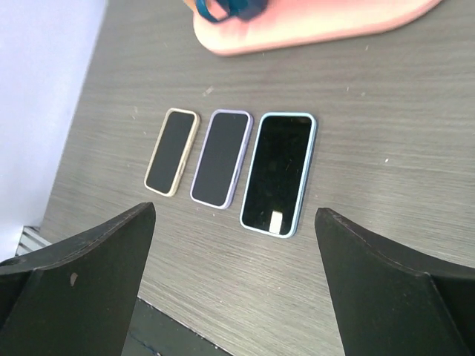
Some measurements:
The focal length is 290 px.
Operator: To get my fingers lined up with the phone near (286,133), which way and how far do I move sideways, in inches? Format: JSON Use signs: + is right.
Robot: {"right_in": 2.6}
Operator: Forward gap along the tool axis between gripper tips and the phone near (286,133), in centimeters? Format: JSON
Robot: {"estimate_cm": 22.0}
